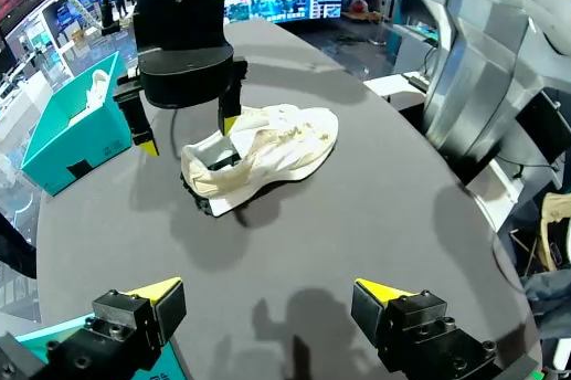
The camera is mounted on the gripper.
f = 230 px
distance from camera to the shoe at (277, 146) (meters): 0.34
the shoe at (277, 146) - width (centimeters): 13
